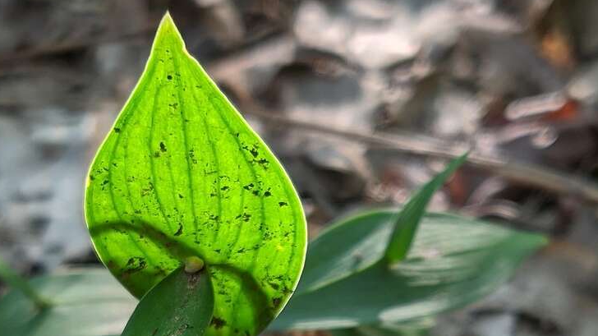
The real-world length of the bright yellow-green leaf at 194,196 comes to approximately 5.5 centimeters.
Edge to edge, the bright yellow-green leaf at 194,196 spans 3.4 centimeters.
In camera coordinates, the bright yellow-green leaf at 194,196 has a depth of 23.8 centimeters.
